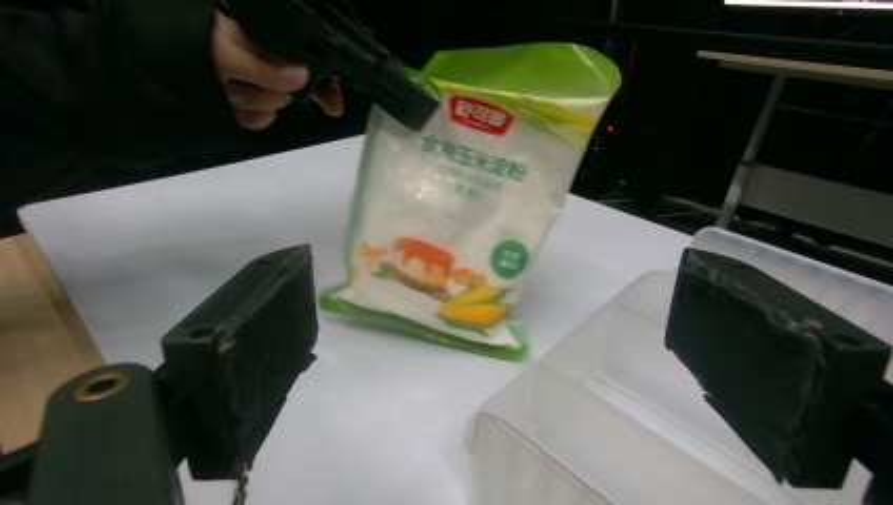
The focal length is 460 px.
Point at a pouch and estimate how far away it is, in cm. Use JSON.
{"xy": [474, 200], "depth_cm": 28.9}
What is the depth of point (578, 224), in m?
0.513
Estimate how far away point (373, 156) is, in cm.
29.2
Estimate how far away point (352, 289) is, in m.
0.313
